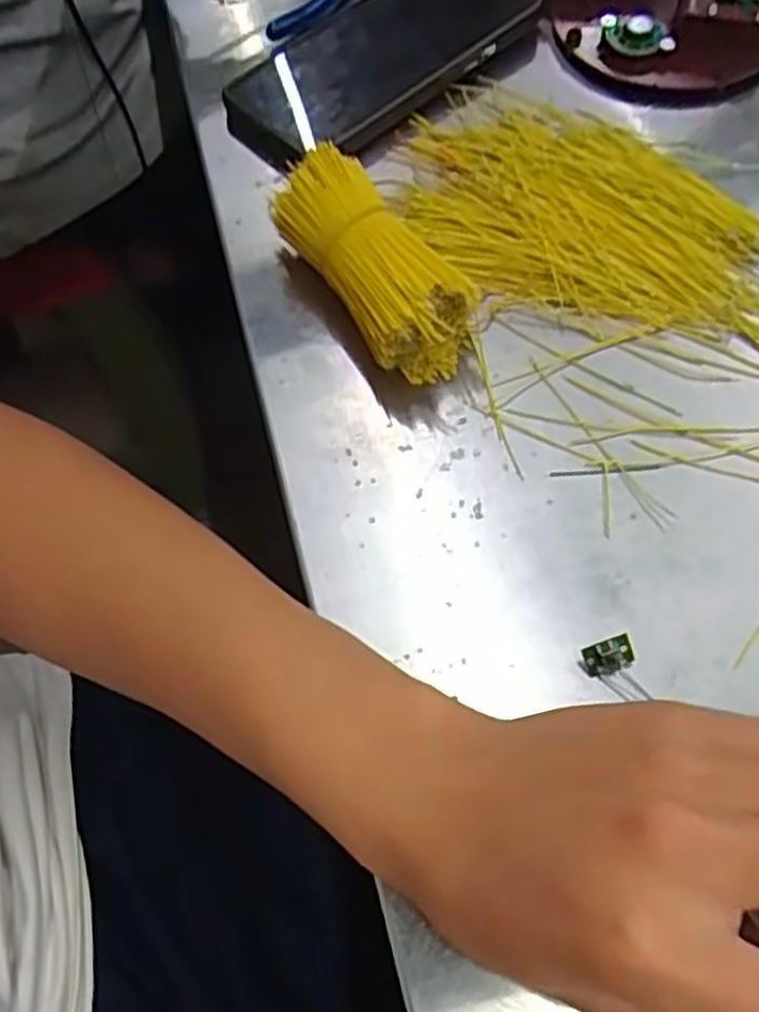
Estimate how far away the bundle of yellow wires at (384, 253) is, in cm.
34.6
